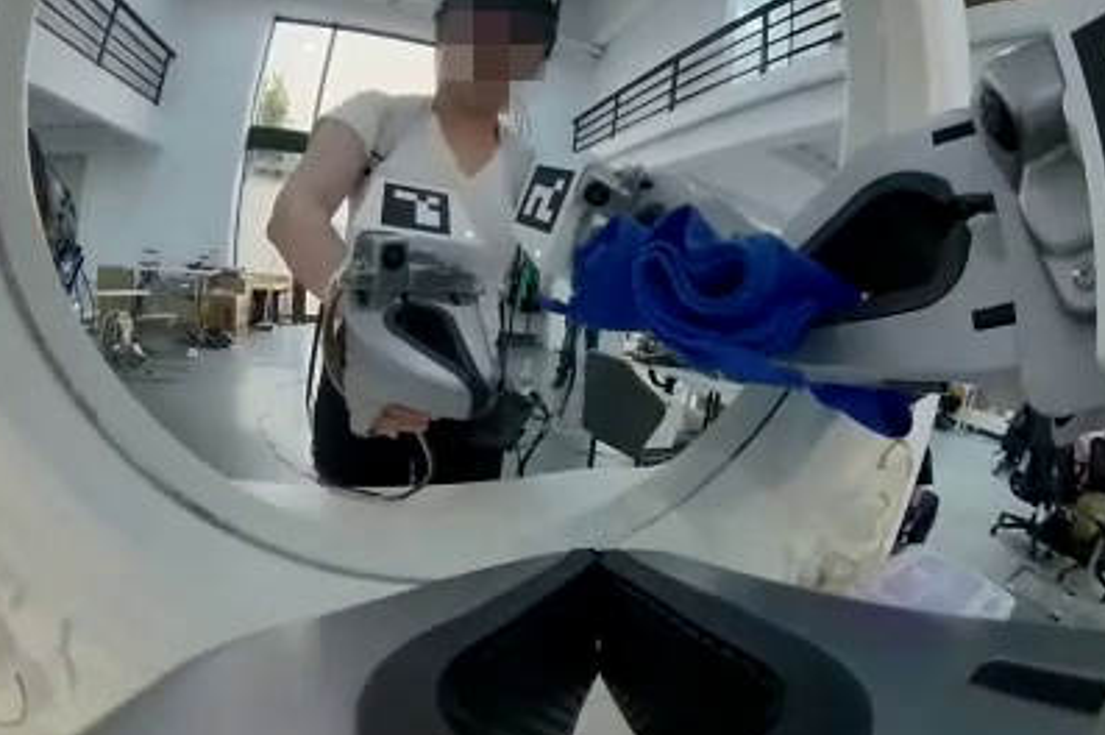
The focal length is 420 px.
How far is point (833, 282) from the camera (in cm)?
14.1
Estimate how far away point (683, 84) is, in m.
4.110
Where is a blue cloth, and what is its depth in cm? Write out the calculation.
Position in the image: (733, 304)
Edges: (730, 376), (779, 240)
Span in the image = √((779 - 730)² + (376 - 240)²) = 145 px
Real span ≈ 4.6 cm
Depth = focal length · real span / span in the image = 420 · 4.6 / 145 = 13.3 cm
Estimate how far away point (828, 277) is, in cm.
14.1
